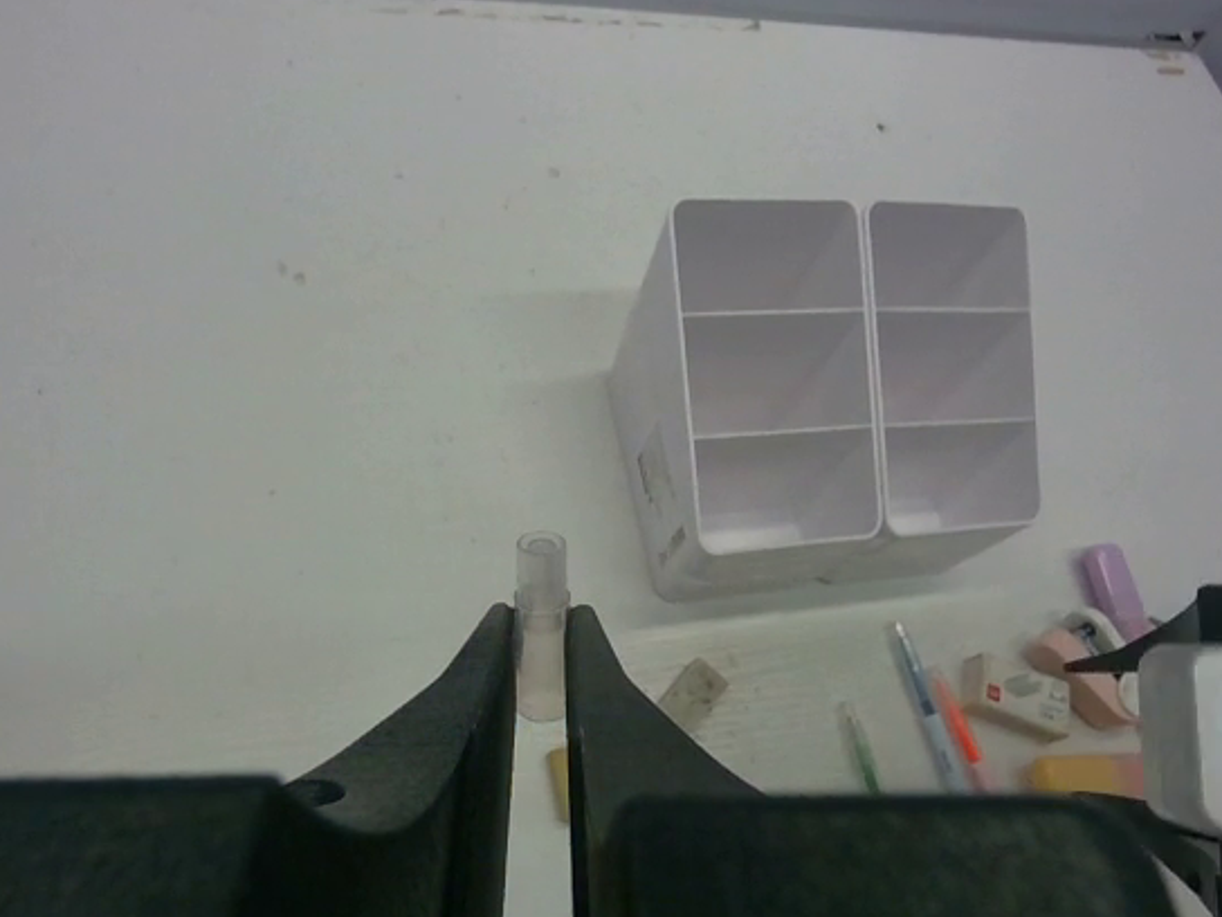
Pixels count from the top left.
Width of the white six-compartment organizer at pixel x=825, y=410 greater than 400 mm? Write 1 for yes and 0 for no.
0
Kindly provide the distance between the white six-compartment organizer at pixel x=825, y=410 and the pen at pixel x=931, y=718. Roughly is fine.
approx. 168 mm
